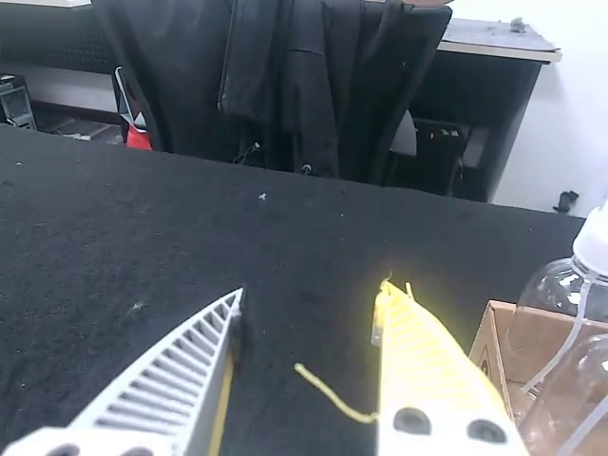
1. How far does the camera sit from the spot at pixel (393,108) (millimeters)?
706
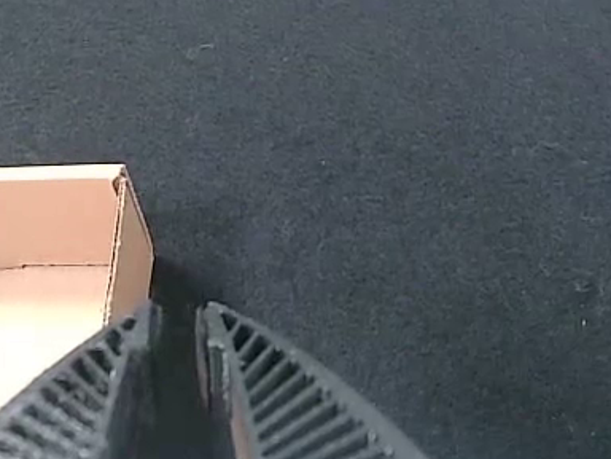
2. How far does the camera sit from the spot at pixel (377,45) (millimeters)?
335
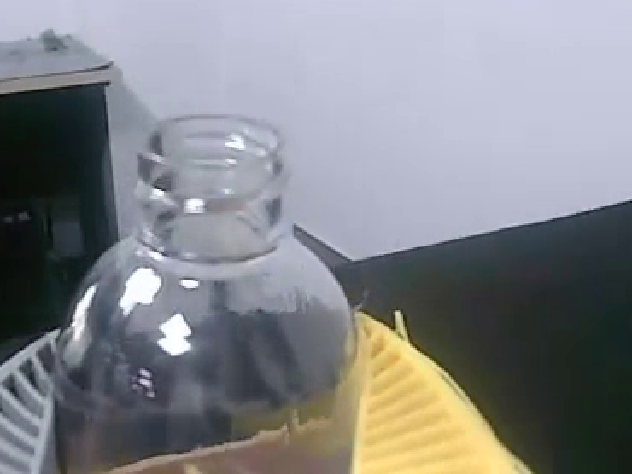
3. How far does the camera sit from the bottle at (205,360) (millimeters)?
104
